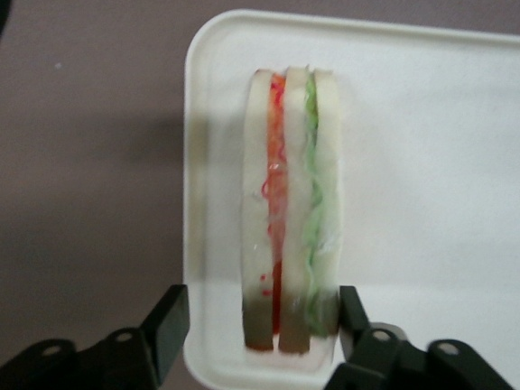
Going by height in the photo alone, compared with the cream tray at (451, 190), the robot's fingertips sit lower.
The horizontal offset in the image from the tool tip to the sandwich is 1.1 cm right.
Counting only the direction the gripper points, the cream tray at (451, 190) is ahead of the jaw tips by 7.2 cm.
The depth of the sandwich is 13.7 cm.
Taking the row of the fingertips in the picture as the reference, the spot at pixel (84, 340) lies below it.
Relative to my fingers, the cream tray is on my right.
